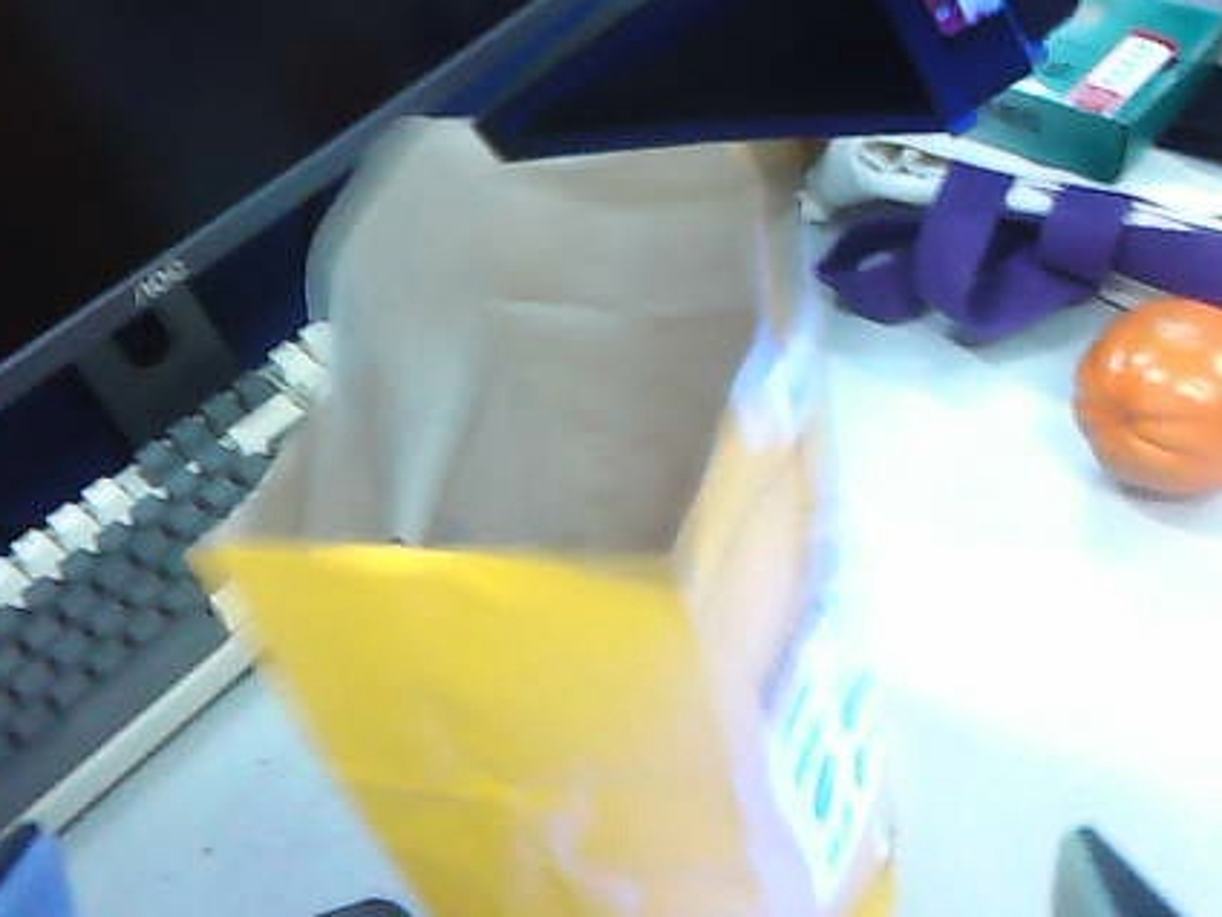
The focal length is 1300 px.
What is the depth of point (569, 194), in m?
0.359
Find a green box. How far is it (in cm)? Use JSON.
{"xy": [1053, 116], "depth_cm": 61.0}
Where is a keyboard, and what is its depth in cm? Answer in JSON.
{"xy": [36, 684], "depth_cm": 57.6}
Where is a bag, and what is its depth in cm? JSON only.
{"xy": [534, 569], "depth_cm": 23.3}
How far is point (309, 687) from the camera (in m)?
0.274
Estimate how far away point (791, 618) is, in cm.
29.5
